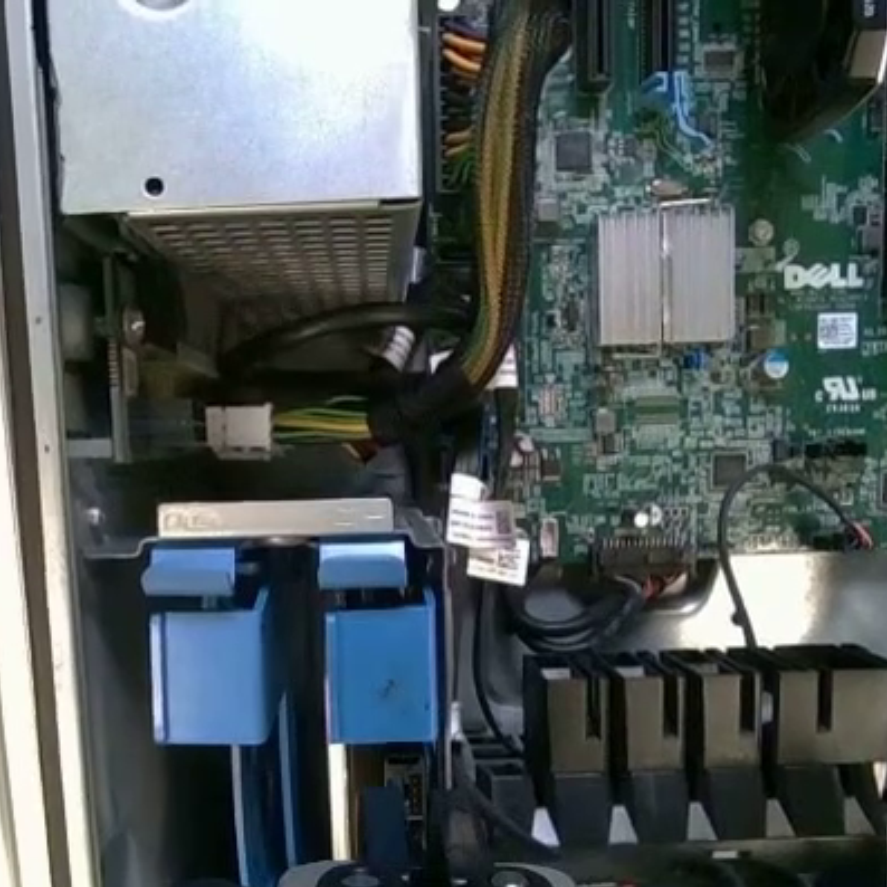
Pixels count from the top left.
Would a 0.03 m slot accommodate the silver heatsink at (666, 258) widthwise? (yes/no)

No

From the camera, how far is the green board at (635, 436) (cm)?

30.0 cm

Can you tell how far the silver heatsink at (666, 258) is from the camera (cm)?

28.5 cm

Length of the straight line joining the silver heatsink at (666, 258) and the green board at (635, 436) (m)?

0.059 m

